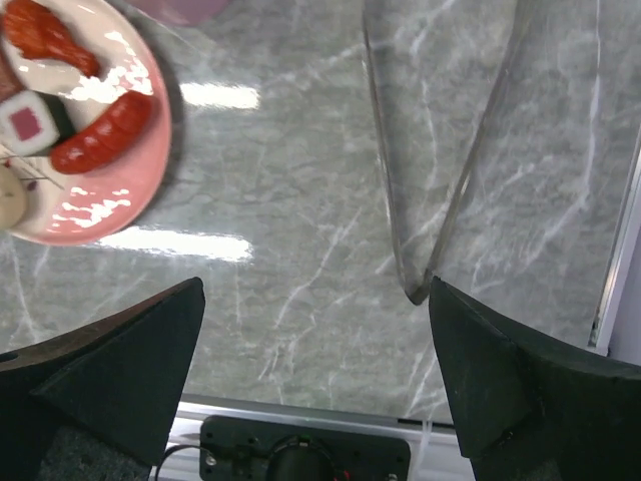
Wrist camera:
the point at x=291, y=378 distance from viewpoint: 14.4 inches
depth at the point at x=58, y=356: 3.0 inches
the point at x=355, y=113 camera depth: 12.3 inches
the point at x=58, y=356 to the point at x=291, y=378 straight line: 12.2 inches
measured depth of the point at x=217, y=28: 12.0 inches
